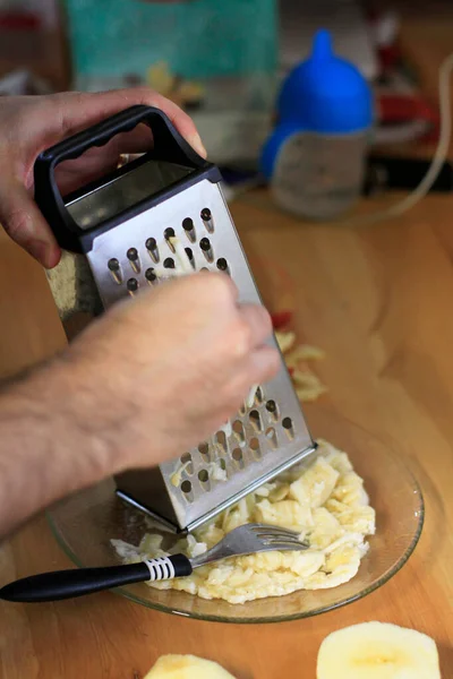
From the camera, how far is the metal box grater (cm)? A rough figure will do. 74 centimeters.
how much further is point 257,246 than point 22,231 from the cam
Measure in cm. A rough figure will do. 35 centimeters.
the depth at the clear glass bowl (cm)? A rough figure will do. 76 centimeters.
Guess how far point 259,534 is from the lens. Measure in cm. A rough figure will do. 77 centimeters.
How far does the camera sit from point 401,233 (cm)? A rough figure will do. 113 centimeters.
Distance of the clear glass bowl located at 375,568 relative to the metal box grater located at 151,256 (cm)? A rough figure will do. 21 centimeters.
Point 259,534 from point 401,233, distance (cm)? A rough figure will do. 43 centimeters.
